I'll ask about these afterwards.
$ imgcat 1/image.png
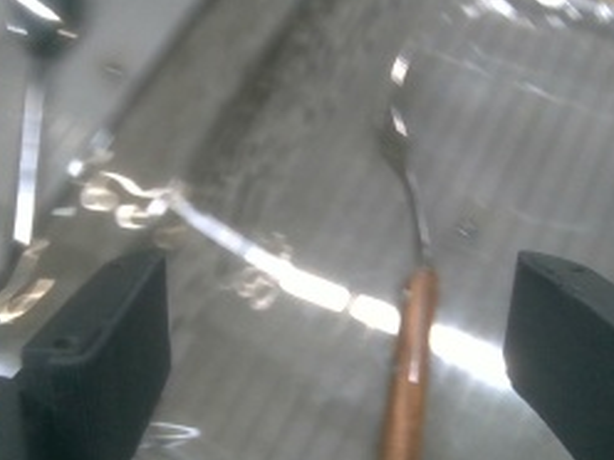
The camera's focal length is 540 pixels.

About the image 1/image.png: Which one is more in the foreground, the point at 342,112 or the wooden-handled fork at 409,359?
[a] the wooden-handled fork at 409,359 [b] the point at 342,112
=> [a] the wooden-handled fork at 409,359
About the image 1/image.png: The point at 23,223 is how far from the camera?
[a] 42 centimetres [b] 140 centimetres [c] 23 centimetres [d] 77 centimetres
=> [c] 23 centimetres
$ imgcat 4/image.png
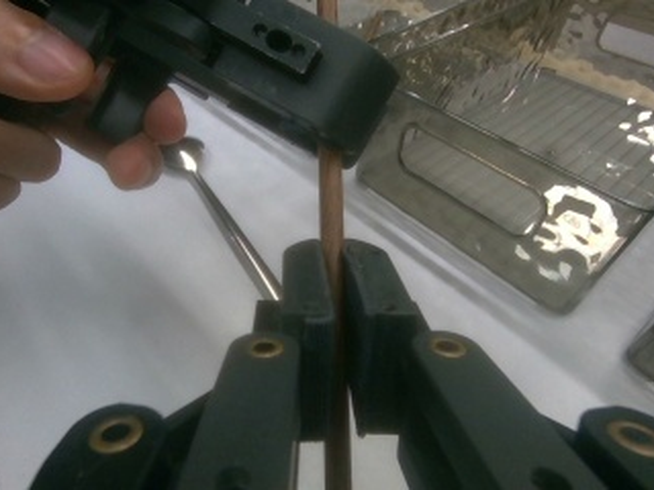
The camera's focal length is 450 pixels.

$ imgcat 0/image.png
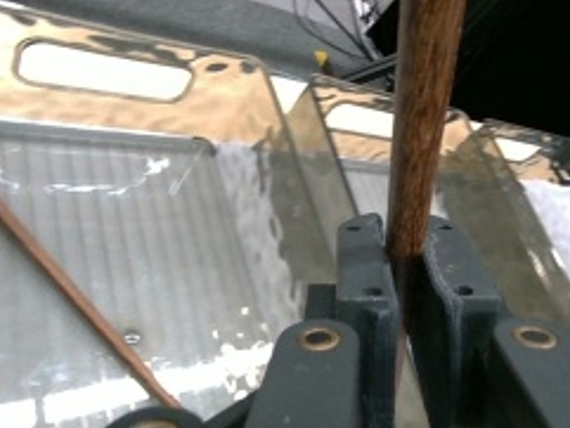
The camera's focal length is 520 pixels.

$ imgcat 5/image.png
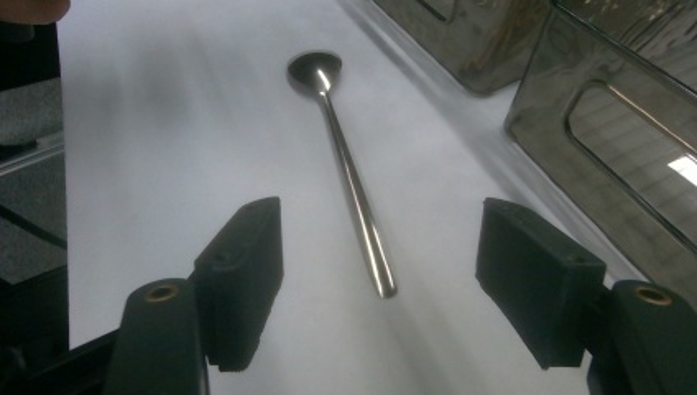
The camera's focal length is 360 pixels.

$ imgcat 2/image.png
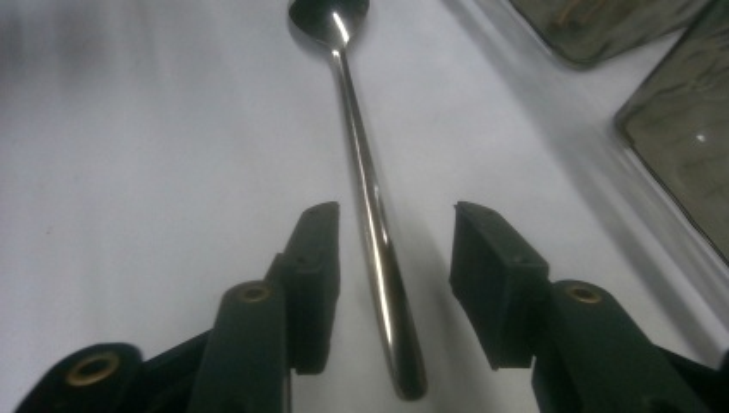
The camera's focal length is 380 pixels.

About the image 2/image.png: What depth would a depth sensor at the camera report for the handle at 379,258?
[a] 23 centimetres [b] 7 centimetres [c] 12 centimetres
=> [c] 12 centimetres
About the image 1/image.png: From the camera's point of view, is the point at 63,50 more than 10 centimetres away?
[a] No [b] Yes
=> [b] Yes
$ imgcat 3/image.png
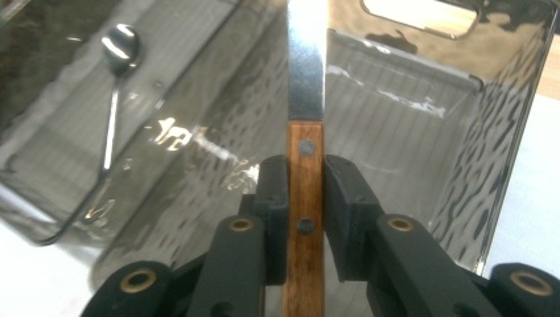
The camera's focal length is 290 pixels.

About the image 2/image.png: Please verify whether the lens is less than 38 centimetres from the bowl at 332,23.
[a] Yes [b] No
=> [a] Yes
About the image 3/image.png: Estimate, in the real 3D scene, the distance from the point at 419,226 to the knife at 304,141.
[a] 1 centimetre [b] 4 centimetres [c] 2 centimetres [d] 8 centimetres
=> [b] 4 centimetres
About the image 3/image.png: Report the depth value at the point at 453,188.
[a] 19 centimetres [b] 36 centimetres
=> [a] 19 centimetres
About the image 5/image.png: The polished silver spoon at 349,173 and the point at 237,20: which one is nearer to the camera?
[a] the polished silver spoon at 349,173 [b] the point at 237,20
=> [a] the polished silver spoon at 349,173
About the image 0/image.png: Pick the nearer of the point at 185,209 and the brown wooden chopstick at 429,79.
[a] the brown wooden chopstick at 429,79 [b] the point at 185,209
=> [a] the brown wooden chopstick at 429,79
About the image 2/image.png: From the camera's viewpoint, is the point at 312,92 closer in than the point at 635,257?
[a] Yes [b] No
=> [b] No
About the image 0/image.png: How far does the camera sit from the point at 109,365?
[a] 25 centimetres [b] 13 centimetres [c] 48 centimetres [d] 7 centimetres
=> [a] 25 centimetres
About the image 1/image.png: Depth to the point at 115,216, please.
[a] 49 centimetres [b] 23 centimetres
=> [b] 23 centimetres
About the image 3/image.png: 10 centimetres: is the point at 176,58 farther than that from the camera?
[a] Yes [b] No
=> [a] Yes
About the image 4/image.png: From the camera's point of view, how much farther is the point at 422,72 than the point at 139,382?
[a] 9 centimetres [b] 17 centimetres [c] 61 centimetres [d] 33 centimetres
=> [a] 9 centimetres
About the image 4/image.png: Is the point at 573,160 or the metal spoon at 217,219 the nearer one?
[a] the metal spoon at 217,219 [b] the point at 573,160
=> [a] the metal spoon at 217,219
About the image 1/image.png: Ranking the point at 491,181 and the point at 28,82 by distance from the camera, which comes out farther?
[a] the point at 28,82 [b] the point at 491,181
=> [a] the point at 28,82
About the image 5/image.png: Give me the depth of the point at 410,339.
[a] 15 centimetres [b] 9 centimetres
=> [a] 15 centimetres
